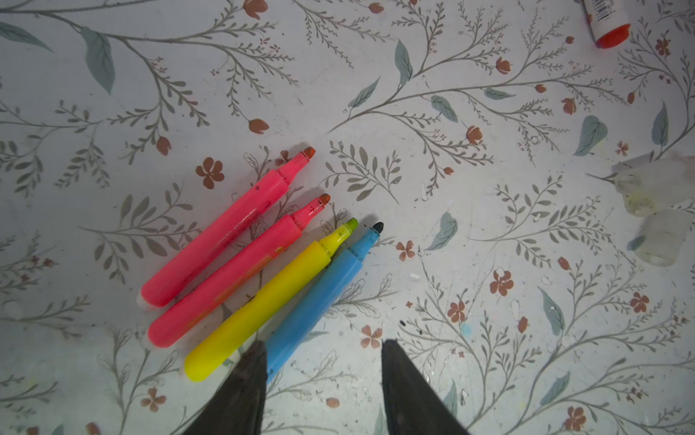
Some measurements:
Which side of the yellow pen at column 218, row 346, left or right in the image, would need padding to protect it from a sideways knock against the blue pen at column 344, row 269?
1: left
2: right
2
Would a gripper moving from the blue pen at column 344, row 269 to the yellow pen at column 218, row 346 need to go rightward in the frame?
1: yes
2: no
2
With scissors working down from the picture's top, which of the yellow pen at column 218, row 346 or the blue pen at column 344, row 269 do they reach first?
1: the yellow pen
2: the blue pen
2
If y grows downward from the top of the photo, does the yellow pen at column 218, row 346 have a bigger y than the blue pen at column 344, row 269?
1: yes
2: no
1
